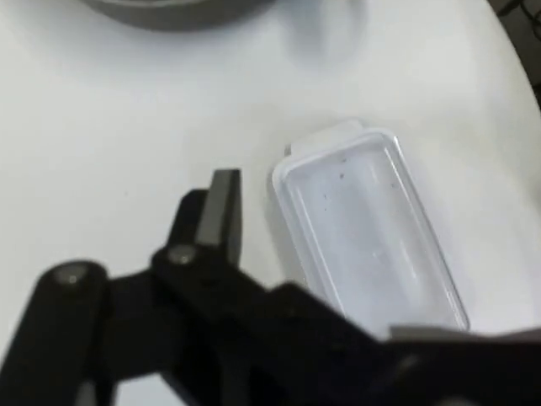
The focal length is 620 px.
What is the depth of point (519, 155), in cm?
48.5
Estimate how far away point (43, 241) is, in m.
0.498
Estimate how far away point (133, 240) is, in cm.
49.4
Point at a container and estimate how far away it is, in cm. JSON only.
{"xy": [371, 233], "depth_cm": 47.9}
